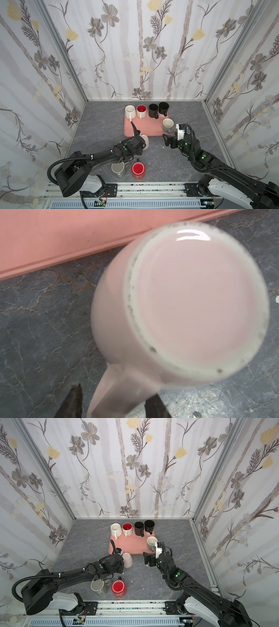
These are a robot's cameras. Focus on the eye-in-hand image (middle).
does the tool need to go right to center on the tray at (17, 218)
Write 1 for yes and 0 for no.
0
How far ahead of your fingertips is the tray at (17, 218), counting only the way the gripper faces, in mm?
119 mm.
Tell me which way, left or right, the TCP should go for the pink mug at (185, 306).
Right.
